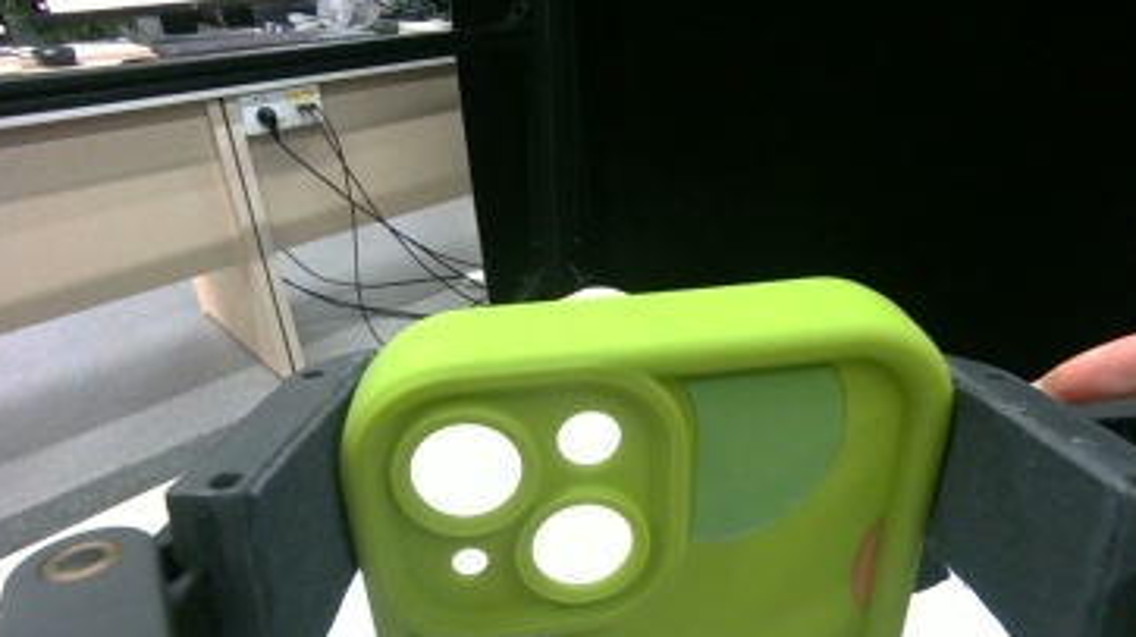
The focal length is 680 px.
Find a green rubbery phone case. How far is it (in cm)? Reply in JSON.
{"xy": [638, 462], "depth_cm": 8.6}
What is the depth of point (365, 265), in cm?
217.7
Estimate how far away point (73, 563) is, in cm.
6.1
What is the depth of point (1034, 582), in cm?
7.6
